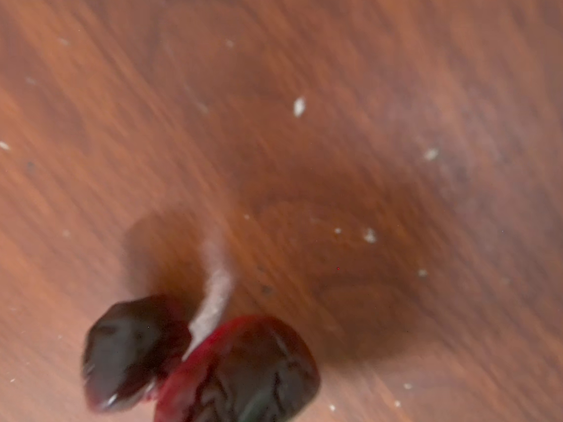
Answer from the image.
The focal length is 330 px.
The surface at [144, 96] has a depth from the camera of seven centimetres.
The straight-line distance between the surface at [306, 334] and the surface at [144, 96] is seven centimetres.
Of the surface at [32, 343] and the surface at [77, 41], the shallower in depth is the surface at [77, 41].
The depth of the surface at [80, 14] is six centimetres.
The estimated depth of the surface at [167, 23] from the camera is six centimetres.
